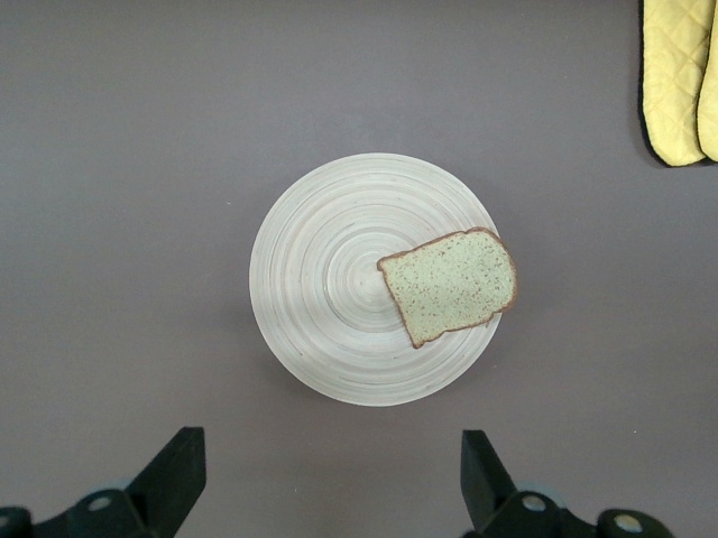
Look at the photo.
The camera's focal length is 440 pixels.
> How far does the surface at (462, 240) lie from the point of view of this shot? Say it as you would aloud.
forty-nine centimetres
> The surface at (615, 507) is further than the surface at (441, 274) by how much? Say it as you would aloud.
eight centimetres
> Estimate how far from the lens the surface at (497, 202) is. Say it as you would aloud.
fifty-three centimetres
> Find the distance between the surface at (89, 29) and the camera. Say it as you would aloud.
fifty centimetres
